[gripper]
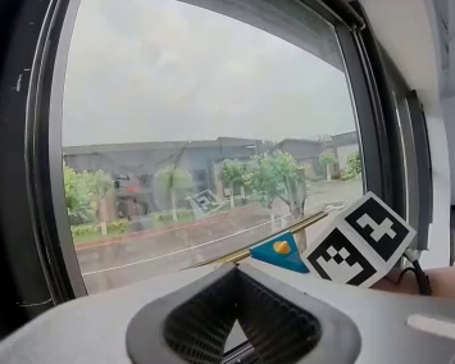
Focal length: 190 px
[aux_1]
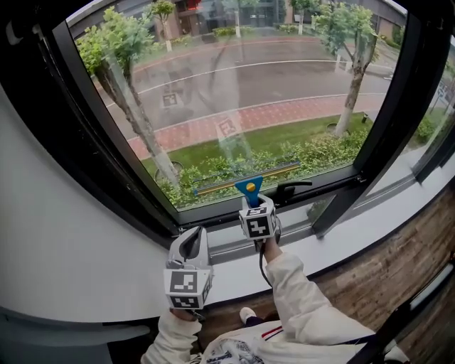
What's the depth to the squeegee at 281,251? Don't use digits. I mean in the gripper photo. thirty-one centimetres
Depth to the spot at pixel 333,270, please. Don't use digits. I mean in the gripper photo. sixteen centimetres
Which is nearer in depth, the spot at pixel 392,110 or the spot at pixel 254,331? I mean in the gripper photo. the spot at pixel 254,331
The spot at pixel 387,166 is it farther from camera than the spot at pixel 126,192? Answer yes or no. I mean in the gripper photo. yes
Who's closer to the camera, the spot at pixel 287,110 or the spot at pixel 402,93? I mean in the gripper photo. the spot at pixel 287,110
